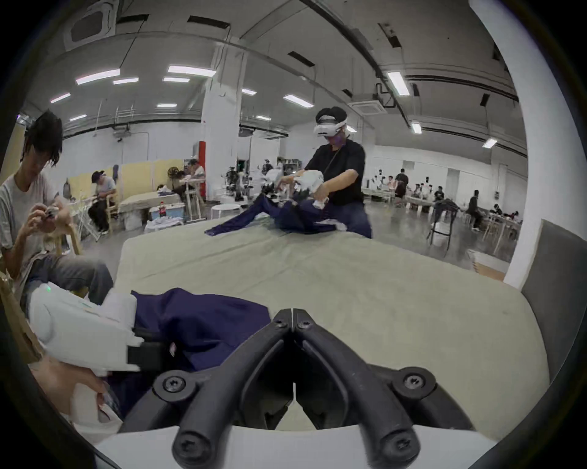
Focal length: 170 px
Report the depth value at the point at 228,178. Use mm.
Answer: About 3564 mm.
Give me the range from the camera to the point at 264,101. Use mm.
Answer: About 7753 mm.
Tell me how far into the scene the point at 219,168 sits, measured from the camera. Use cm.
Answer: About 397.9 cm.
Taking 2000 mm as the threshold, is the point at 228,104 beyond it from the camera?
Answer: Yes.
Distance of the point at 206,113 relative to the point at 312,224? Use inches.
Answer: About 188.0 in.
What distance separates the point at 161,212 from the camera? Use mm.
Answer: About 1135 mm.
